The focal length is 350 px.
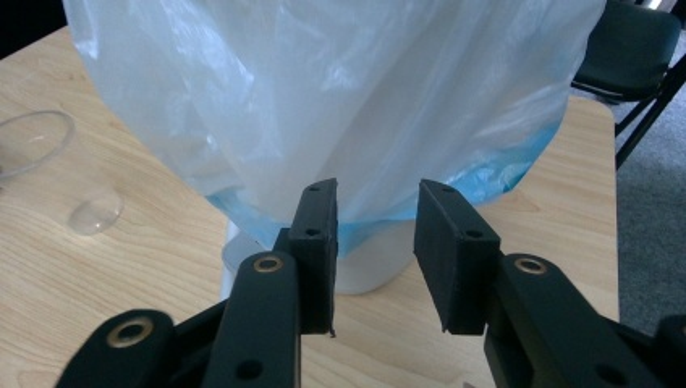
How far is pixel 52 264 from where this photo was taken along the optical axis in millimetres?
299

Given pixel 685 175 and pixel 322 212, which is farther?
pixel 685 175

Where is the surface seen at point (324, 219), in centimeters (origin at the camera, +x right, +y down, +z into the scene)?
(-0.4, 0.6, 8.3)

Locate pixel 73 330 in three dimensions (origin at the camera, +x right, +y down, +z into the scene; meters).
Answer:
(-0.203, 0.104, 0.264)

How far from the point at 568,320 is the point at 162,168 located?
1.252 ft

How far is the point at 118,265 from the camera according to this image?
296 millimetres

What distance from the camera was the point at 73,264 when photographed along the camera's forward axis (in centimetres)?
29.8

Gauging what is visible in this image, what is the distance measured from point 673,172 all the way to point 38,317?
4.943 ft

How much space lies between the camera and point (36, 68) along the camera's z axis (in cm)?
49.8

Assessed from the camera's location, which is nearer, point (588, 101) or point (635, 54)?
point (588, 101)

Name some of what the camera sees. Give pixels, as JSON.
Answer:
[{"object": "clear plastic bag", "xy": [340, 97]}]

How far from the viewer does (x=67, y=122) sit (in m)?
0.278

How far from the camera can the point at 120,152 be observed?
0.382 meters

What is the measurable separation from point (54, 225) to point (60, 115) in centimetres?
11.2

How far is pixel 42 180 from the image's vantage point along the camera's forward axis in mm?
256

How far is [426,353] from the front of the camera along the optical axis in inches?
9.55

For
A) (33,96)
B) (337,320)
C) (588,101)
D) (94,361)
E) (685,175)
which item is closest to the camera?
(94,361)

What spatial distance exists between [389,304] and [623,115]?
125.1cm
